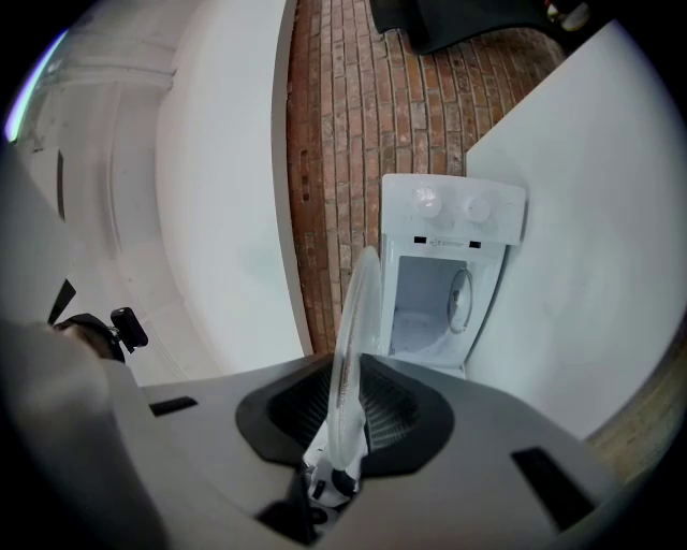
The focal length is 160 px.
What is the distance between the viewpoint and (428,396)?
0.054 m

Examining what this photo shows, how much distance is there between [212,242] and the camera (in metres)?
0.791

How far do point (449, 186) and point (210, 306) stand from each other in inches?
62.95

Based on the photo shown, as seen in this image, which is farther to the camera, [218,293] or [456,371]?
[218,293]

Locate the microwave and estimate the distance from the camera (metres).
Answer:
(446, 275), 0.495 metres

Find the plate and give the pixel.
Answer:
(350, 343)

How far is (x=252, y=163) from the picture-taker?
0.532 m

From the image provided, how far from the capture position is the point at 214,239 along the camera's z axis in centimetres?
77.3

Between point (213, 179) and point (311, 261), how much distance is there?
680 mm

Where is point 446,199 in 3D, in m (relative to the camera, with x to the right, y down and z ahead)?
(0.151, -0.110, 0.209)

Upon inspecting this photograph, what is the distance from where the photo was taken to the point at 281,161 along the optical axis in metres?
0.555

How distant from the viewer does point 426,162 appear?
46.7cm

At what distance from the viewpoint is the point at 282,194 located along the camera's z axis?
23.72 inches

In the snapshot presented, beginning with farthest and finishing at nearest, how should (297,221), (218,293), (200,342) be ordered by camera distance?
(200,342) → (218,293) → (297,221)

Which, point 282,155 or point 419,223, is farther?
point 282,155

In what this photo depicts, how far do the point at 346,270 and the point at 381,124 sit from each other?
23.73 inches

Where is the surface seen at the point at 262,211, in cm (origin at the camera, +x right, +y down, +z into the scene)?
(-33.8, -25.2, 59.9)

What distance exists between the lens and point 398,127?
1.465 feet

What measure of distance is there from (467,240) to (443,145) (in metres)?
0.438
